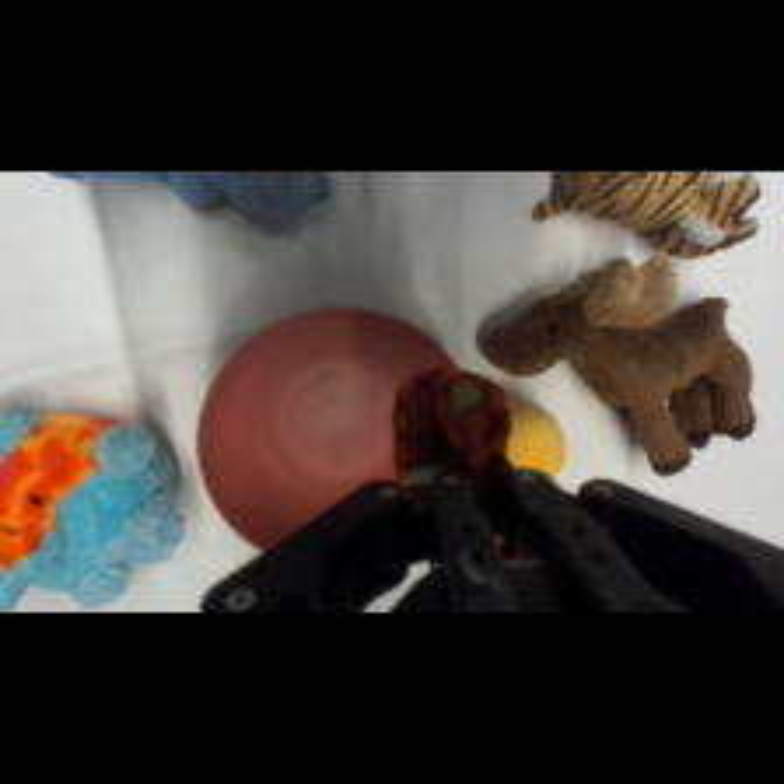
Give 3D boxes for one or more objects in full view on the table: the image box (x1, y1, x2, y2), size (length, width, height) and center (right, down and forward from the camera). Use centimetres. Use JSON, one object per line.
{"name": "brown moose plush toy", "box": [480, 259, 756, 476], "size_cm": [22.9, 12.4, 6.2], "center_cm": [19.3, -2.4, 31.9]}

